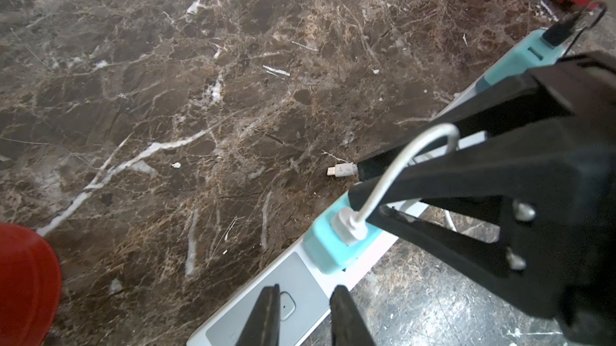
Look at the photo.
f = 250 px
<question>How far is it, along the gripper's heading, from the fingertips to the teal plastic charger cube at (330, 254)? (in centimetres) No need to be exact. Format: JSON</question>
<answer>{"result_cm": 3}</answer>
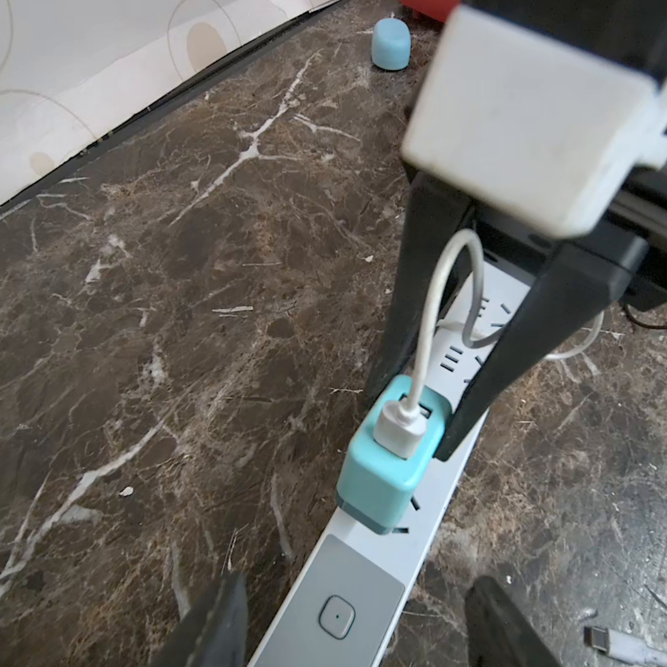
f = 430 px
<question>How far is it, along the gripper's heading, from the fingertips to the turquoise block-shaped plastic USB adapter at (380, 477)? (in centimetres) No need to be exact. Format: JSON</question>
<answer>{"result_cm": 4}</answer>
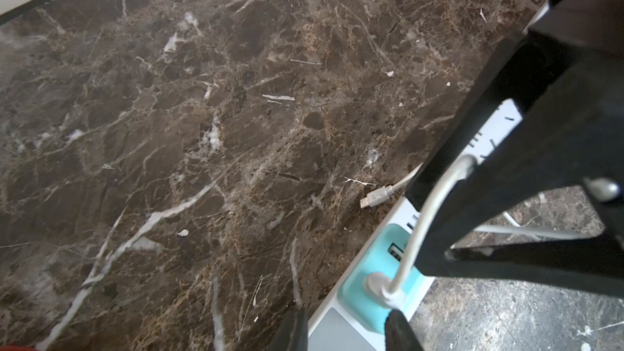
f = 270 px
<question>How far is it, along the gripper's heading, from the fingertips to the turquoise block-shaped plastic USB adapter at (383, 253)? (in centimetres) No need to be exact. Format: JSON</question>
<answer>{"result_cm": 6}</answer>
